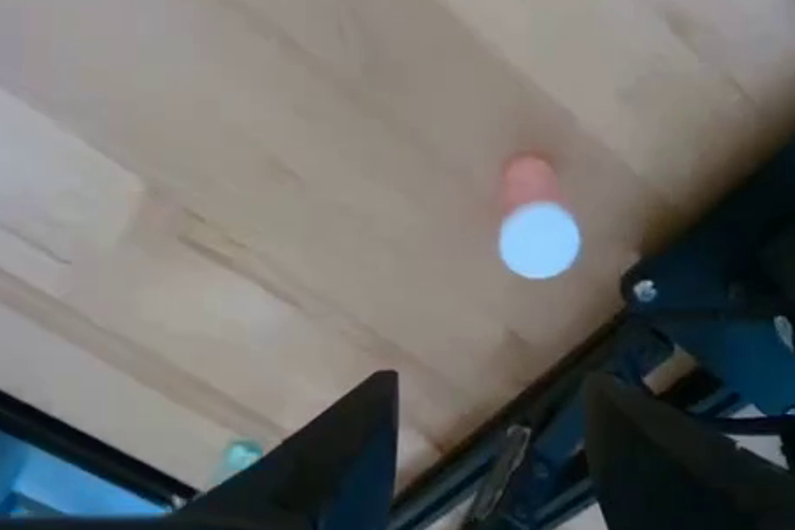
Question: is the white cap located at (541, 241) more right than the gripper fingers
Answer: yes

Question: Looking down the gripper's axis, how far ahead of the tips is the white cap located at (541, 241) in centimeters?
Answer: 8.5 centimetres

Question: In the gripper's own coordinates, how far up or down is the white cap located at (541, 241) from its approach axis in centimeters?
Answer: 0.6 centimetres up

